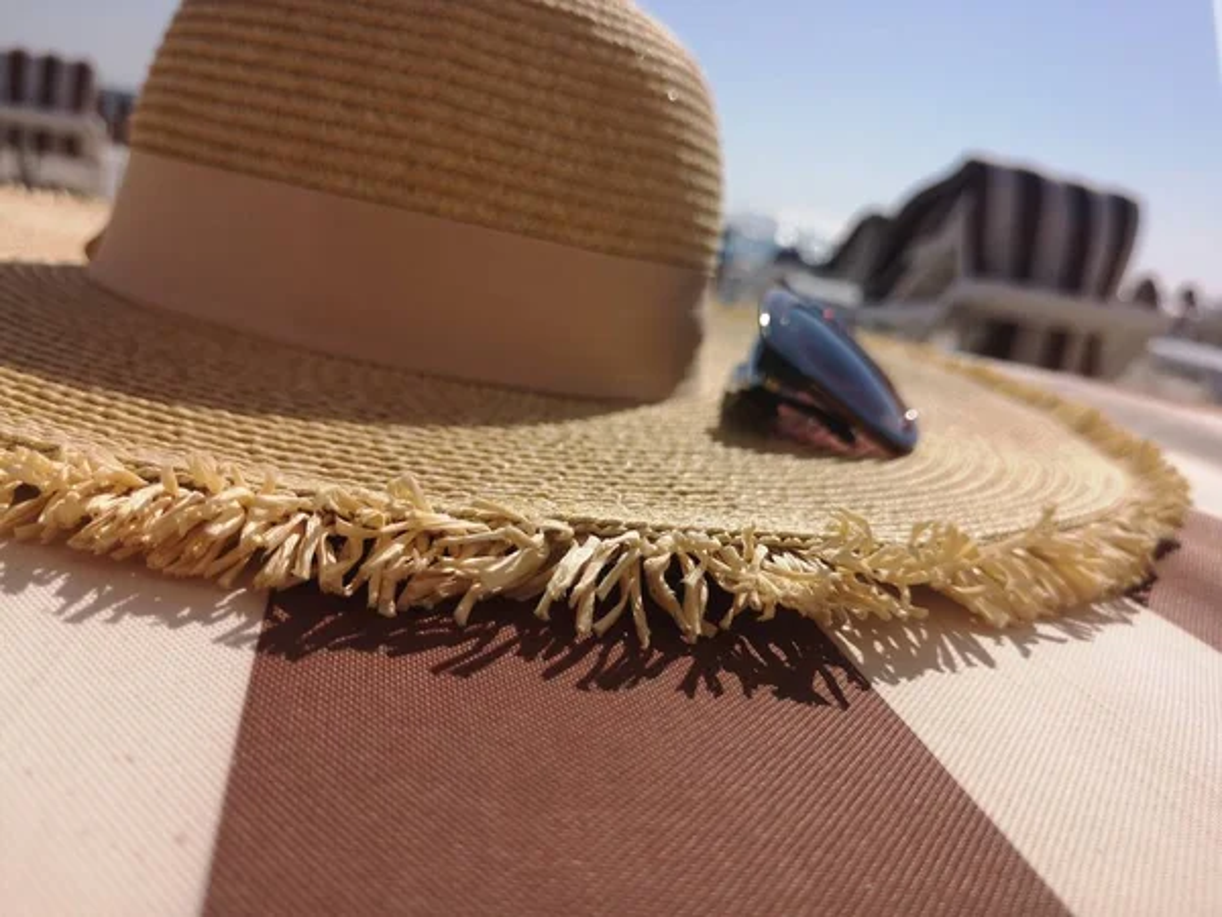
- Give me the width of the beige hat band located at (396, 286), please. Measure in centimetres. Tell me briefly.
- It's about 4.6 cm across.
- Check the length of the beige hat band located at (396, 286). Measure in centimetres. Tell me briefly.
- 18.5 cm, roughly.
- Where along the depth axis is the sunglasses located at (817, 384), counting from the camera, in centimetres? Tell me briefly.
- I'd estimate 46.1 cm.
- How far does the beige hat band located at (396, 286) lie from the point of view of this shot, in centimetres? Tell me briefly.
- 42.7 cm from the camera.
